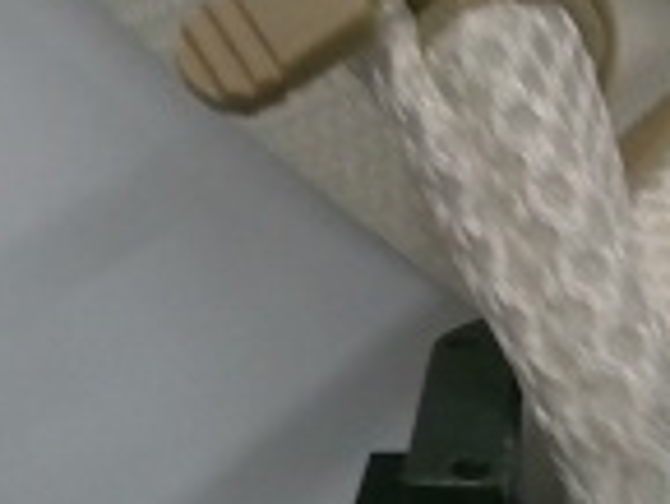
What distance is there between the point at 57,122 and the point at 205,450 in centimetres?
5.4

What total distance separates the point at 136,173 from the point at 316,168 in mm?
33

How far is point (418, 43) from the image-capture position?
3.22 inches

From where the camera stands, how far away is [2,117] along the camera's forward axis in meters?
0.148

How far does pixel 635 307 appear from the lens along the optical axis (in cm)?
8.1

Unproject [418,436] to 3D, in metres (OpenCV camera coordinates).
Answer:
(0.007, 0.015, 0.080)

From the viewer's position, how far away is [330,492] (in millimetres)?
116

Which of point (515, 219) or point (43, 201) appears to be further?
point (43, 201)

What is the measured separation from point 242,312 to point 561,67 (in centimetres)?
6.0

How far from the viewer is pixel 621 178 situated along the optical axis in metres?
0.086

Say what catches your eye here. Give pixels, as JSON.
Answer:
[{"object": "mesh strap", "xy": [584, 362]}]

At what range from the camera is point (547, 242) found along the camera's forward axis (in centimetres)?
8.0

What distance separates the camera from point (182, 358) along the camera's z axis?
0.412ft

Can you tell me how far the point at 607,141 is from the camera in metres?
0.085

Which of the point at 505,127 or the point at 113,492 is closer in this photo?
the point at 505,127

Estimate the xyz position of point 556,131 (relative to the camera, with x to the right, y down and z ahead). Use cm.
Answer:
(1.8, -1.0, 8.1)

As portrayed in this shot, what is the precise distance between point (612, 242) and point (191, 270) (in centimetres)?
6.5
